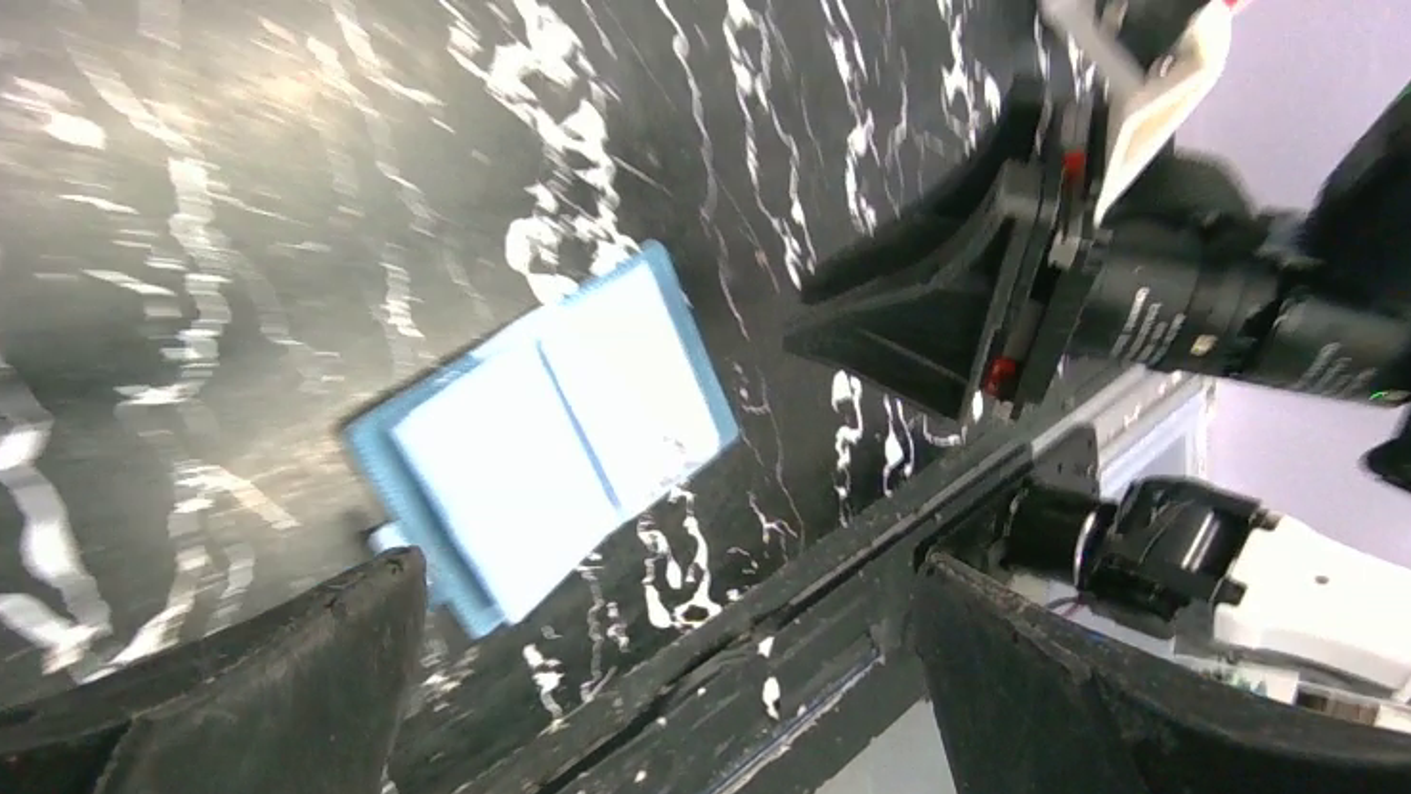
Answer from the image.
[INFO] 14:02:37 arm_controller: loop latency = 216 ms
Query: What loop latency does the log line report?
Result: The log line reports a loop latency of 216 ms.
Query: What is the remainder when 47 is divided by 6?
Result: The remainder is 5, because 6 times 7 is 42 and 47 minus 42 is 5.
Query: For a 8 cm opening, is the thing at (x=545, y=431) narrow enough? Write 1 for yes and 0 for no.
Result: 0
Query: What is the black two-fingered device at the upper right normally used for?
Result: Gripping and picking up objects
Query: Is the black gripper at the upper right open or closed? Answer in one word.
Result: Closed
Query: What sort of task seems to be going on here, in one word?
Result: Manipulation
